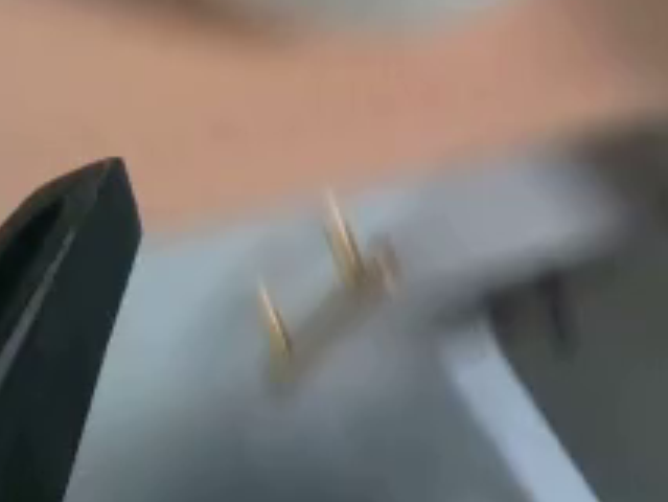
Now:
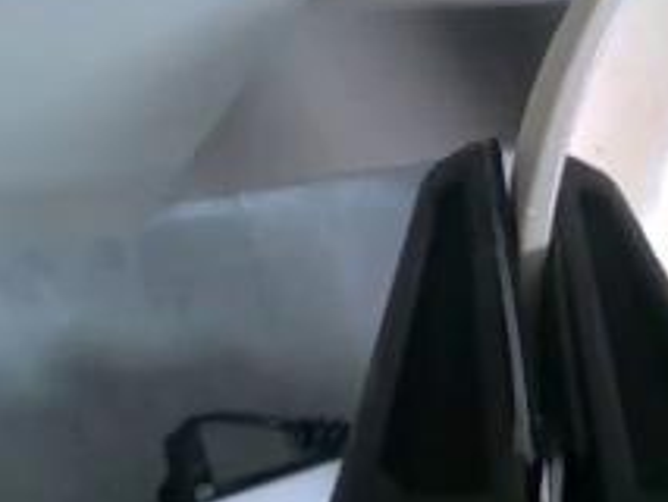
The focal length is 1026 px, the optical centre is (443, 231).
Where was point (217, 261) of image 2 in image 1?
[224, 480]
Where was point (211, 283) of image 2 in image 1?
out of view
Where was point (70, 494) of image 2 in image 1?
out of view
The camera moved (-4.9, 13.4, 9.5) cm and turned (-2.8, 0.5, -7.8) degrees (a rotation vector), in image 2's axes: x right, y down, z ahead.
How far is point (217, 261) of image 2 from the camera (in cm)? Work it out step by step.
In image 1: (224, 480)
Lens distortion: small
Corrected for the turn = (224, 480) rotated by (2.8, -0.5, 7.8) degrees = (189, 396)
Shift in y = 396 - 261 = 135 px
Pixels from centre = 396 - 231 = 165 px
Depth = (focal length * move down - pixels from centre * move ahead) / shift = (1026 * 13.4 - 165 * 9.5) / 135 = (13748.4 - 1567.5) / 135 = 12180.9 / 135 = 90.2 cm
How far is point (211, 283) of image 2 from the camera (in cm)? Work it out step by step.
In image 1: out of view, so can't triangulate
Depth by eye ~ 88.7 cm
